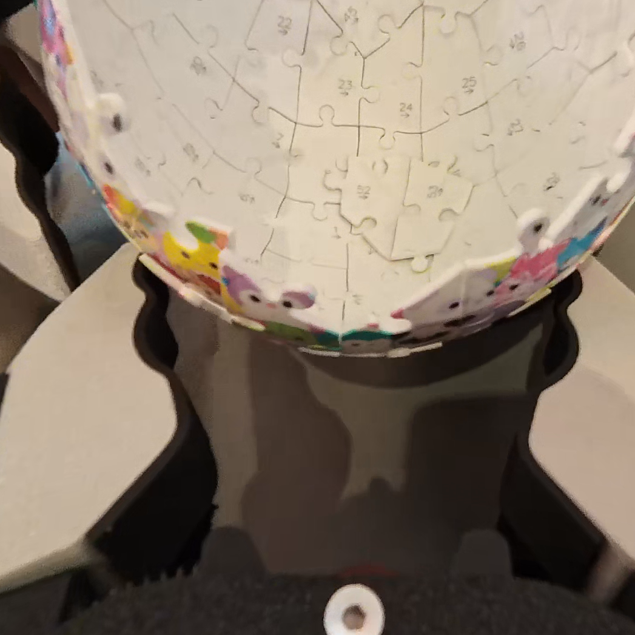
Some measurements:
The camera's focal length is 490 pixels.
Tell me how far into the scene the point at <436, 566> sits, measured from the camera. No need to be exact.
approx. 0.14 m
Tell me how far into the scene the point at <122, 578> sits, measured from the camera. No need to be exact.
approx. 0.07 m
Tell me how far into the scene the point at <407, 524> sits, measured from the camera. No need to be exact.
approx. 0.15 m
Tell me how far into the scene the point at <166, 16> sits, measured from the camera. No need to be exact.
approx. 0.11 m
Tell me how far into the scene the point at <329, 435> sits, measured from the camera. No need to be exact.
approx. 0.18 m
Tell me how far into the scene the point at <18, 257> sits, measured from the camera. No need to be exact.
approx. 0.15 m
